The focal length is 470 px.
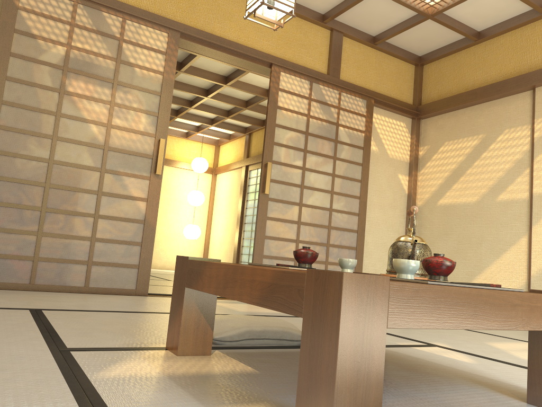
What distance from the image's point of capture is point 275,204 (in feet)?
14.7

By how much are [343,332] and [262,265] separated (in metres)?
0.84

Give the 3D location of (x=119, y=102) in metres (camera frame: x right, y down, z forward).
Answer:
(-1.22, -0.81, 3.77)

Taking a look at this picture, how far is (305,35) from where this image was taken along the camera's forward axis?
193 inches

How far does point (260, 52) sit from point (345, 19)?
1150mm

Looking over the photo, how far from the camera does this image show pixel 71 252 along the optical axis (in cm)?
352

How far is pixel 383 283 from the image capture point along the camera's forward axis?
101cm

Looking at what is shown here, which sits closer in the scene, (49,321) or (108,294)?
(49,321)

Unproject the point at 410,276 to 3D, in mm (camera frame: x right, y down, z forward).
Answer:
(384, 201, 1286)

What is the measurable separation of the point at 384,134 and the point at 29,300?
401 cm

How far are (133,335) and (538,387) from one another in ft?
4.90

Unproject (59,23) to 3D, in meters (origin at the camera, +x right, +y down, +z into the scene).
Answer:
(-1.61, -1.37, 3.58)

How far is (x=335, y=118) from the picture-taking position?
16.1ft

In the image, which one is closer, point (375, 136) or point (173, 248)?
point (375, 136)

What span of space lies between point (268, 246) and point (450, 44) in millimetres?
3135

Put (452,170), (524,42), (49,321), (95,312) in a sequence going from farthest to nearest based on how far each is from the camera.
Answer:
(452,170)
(524,42)
(95,312)
(49,321)

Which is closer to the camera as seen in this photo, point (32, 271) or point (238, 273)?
point (238, 273)

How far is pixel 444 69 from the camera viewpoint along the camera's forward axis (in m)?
5.41

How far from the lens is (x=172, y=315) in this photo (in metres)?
1.75

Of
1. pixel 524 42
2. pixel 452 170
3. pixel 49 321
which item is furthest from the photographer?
pixel 452 170

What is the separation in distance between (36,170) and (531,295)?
129 inches

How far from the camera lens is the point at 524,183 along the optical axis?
174 inches

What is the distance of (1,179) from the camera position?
331 cm
